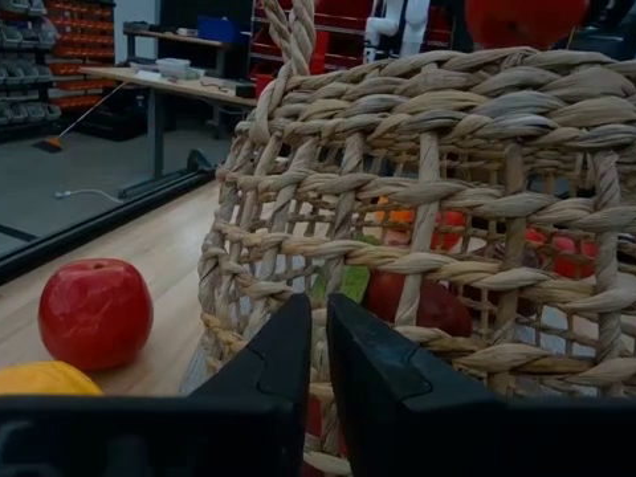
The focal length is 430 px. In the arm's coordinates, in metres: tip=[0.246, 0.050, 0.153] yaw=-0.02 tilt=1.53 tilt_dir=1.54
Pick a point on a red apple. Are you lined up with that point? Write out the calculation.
Red apple: pixel (94, 312)
Going straight down, the gripper lands: below the image
Gap right in the image ≈ -0.127 m
Gap up in the image ≈ 0.160 m
Image right, in the arm's axes = (cos(yaw), sin(yaw)) = (cos(-0.02), sin(-0.02)) = (1.000, -0.020)
Image up, in the arm's axes = (-sin(yaw), cos(yaw)) = (0.020, 1.000)
Move = gap right × image right + gap up × image up = -0.127 × (1.000, -0.020) + 0.160 × (0.020, 1.000) = (-0.124, 0.163) m
New position = tip + move = (0.246, 0.050) + (-0.124, 0.163) = (0.122, 0.213) m
Length of the move = √((-0.124)² + 0.163²) = 0.205 m
Lined up (within 0.02 m)? 0.205 ≥ 0.02, so no
